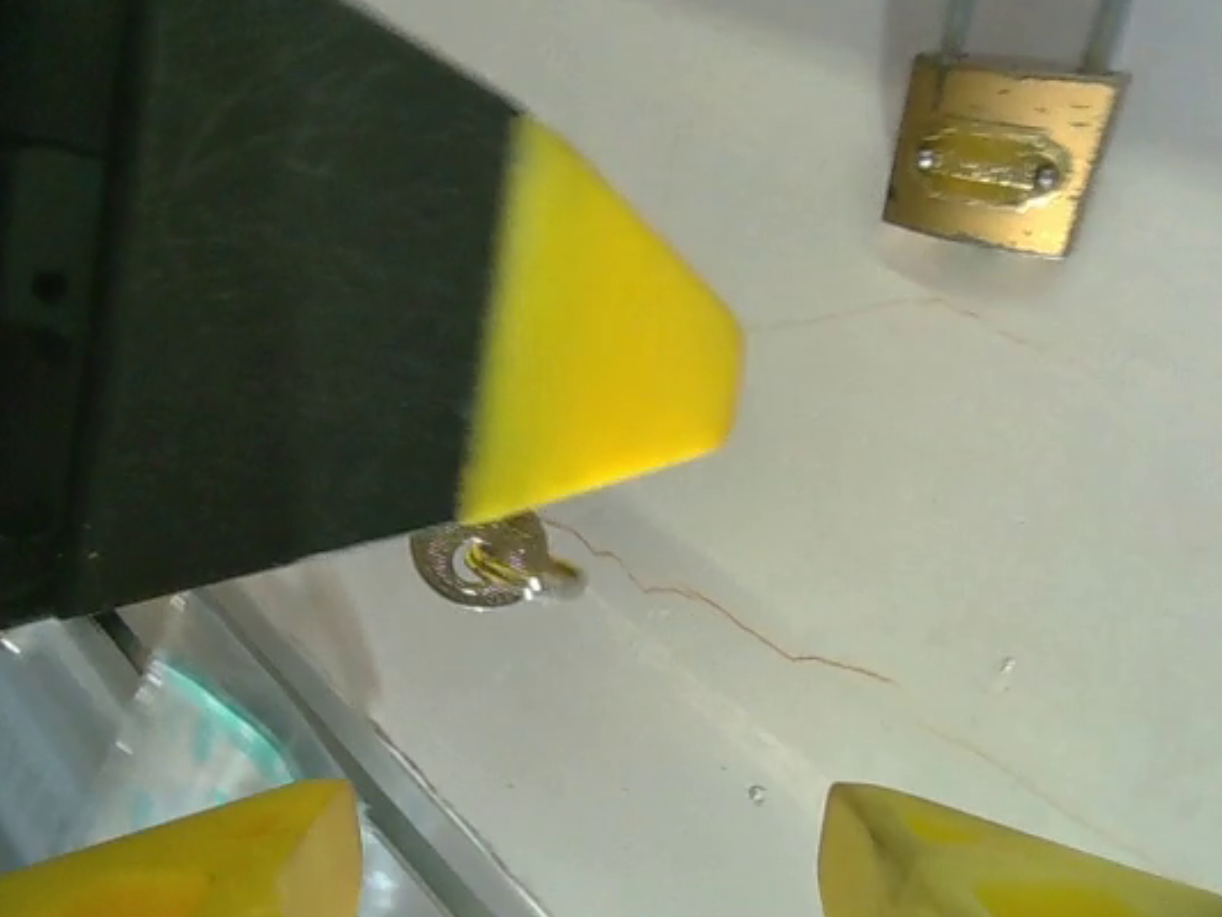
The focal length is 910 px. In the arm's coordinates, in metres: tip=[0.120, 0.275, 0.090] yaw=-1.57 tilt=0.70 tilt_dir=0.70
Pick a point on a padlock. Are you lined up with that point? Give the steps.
Padlock: pixel (1000, 148)
Spot straight below the gripper: (799, 707)
Error right in the picture ≈ 0.037 m
Error up in the picture ≈ 0.089 m
Picture right, in the arm's axes = (cos(yaw), sin(yaw)) = (cos(-1.57), sin(-1.57)) = (0.001, -1.000)
Picture up, in the arm's axes = (-sin(yaw), cos(yaw)) = (1.000, 0.001)
Move = error right × picture right + error up × picture up = 0.037 × (0.001, -1.000) + 0.089 × (1.000, 0.001) = (0.089, -0.037) m
Goal = tip + move = (0.120, 0.275) + (0.089, -0.037) = (0.209, 0.238) m
Distance to move = √(0.089² + (-0.037)²) = 0.096 m
Lined up (within 0.02 m)? 0.096 ≥ 0.02, so no
